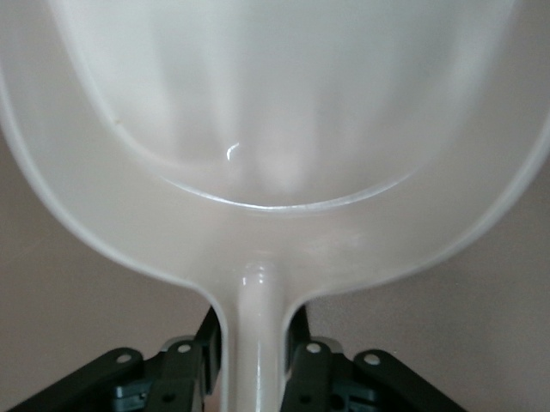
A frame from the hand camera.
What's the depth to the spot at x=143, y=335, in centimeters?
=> Roughly 22.9 centimeters.
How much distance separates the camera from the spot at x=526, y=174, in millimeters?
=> Roughly 138 millimeters.
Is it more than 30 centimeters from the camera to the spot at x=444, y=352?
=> Nope.
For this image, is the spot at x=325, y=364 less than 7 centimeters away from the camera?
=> Nope.
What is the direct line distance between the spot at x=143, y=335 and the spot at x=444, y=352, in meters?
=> Roughly 0.200 meters.
